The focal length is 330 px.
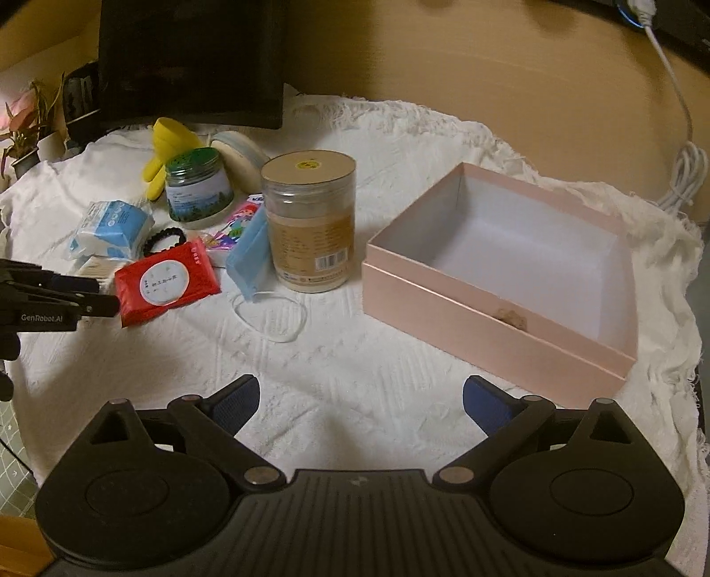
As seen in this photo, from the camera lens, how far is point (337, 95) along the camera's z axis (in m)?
0.45

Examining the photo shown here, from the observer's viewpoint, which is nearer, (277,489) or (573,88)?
(277,489)

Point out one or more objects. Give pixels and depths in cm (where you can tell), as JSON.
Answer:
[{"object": "tall clear jar", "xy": [311, 222]}, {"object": "blue-white tissue pack", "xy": [111, 229], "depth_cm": 28.2}, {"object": "yellow rubber glove", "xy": [167, 147], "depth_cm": 32.5}, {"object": "round tin", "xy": [240, 156], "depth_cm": 33.3}, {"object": "white cable", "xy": [681, 190]}, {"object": "red wet-wipe pack", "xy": [167, 280], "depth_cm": 26.7}]

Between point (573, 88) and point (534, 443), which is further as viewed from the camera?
point (573, 88)

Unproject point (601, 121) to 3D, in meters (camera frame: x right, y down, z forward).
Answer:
(0.287, -0.215, 0.276)

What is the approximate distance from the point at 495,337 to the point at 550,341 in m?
0.04

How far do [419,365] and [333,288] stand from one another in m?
0.10

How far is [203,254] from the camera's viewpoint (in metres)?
0.29

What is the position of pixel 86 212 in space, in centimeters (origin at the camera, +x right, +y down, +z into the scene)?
(-33.8, -10.8, 28.7)

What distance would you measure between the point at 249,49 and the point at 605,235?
0.48 metres

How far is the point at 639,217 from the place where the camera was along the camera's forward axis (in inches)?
10.48

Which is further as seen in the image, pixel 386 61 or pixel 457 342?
pixel 386 61

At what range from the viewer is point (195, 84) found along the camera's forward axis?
0.40m

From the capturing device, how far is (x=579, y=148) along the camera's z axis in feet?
1.03

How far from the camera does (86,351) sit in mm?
219

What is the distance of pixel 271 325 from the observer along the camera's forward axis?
253 millimetres

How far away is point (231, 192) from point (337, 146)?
0.512ft

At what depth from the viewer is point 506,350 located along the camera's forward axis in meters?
0.20
